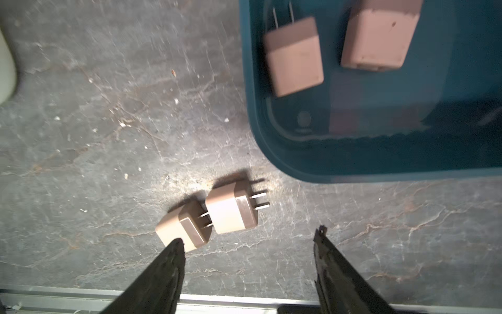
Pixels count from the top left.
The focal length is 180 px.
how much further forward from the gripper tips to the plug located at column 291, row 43 3.6in more.
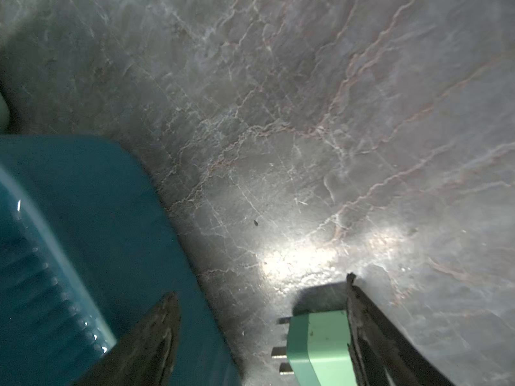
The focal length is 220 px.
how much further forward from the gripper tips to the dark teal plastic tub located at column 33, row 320 1.7in more.
